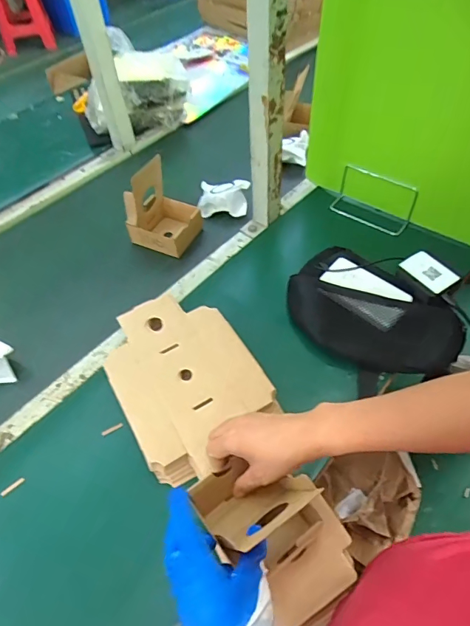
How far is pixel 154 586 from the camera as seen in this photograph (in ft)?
1.631

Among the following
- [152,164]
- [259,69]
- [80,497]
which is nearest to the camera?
[80,497]

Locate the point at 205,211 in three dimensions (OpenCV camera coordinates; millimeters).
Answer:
(-63, -214, 896)

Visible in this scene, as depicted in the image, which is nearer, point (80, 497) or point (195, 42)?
point (80, 497)

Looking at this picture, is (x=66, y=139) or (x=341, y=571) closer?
(x=341, y=571)

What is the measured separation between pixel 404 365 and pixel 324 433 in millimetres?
263

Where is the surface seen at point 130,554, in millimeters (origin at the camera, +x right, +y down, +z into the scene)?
(-127, 295, 518)

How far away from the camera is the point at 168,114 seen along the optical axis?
1.158 meters

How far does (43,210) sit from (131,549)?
74.2 cm

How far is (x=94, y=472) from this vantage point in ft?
1.869

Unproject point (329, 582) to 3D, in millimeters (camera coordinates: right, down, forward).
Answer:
(100, 283, 446)

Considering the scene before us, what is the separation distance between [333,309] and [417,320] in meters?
0.125

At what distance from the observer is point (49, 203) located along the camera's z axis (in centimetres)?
96.3

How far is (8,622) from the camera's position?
0.461 meters

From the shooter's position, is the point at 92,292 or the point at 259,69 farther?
the point at 92,292

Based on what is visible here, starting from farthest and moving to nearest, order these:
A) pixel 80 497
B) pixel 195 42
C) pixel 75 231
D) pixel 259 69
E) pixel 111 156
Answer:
pixel 195 42 → pixel 111 156 → pixel 75 231 → pixel 259 69 → pixel 80 497

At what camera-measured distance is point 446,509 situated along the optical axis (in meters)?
1.094

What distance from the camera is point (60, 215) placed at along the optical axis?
953 millimetres

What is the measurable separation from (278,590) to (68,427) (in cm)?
35.0

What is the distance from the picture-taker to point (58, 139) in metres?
1.167

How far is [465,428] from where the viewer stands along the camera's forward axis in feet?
1.154

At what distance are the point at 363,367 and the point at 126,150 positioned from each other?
836mm

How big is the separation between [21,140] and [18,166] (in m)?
0.110
